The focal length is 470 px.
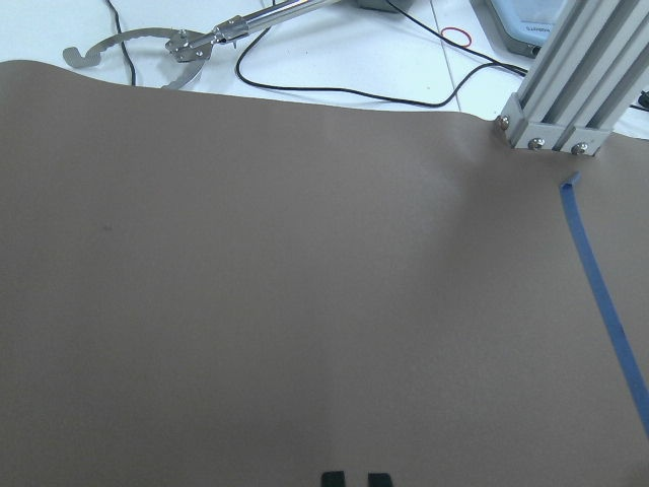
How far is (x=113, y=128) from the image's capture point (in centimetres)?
29.2

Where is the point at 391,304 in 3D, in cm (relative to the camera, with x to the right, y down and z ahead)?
(3.5, 3.1, 24.9)

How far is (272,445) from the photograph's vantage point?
0.661 ft

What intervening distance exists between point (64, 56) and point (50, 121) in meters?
0.226

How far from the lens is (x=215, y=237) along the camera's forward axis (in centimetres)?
25.7

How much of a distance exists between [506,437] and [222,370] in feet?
0.440

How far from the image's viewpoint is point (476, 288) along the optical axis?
10.31 inches

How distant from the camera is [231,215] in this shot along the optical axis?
267 millimetres

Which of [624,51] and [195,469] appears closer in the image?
[195,469]

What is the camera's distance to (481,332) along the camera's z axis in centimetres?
24.7

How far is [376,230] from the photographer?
0.275m

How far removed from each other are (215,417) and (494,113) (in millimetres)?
463

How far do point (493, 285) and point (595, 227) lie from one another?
9.3 centimetres

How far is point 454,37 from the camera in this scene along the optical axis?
0.606 metres

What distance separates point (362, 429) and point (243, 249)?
0.110m

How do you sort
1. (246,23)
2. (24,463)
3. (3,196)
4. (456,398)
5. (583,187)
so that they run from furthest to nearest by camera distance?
(246,23)
(583,187)
(3,196)
(456,398)
(24,463)

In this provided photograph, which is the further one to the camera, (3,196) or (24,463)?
(3,196)

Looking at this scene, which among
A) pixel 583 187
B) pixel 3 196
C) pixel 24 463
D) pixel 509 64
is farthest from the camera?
pixel 509 64

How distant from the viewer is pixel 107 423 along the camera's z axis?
0.197m

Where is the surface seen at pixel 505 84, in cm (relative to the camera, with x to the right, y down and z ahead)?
(21.5, -19.3, 56.3)

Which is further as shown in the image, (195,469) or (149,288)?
(149,288)

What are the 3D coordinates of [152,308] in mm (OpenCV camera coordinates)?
(-84, 30, 229)

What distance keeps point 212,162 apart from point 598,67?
9.21 inches
